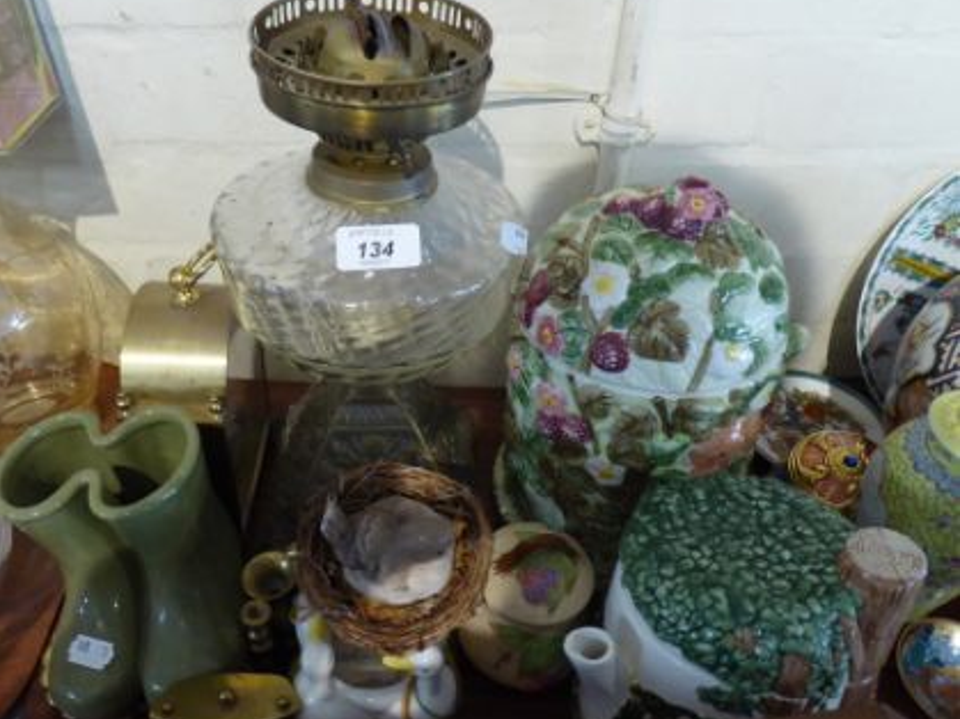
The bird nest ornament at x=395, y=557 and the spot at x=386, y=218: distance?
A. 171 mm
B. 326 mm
A.
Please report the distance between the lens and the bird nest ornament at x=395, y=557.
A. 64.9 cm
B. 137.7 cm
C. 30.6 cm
A.
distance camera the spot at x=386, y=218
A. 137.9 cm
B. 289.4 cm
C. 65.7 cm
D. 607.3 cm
C.
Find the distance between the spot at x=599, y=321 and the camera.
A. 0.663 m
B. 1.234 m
A.
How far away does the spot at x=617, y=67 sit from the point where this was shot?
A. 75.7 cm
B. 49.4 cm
A.
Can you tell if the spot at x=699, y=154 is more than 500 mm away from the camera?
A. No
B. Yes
B.
